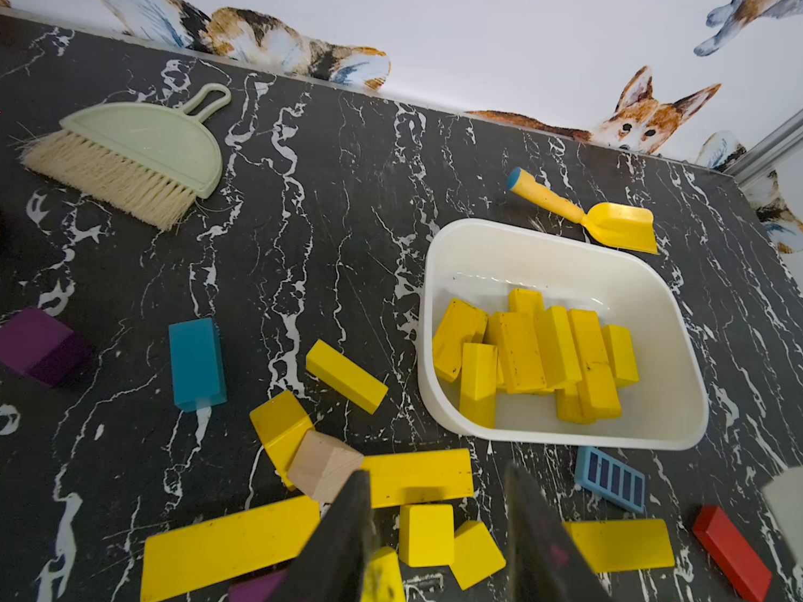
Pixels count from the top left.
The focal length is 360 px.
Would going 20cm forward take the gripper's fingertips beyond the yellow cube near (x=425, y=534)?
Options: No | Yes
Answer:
Yes
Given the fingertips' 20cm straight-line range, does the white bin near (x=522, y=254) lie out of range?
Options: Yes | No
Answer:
Yes
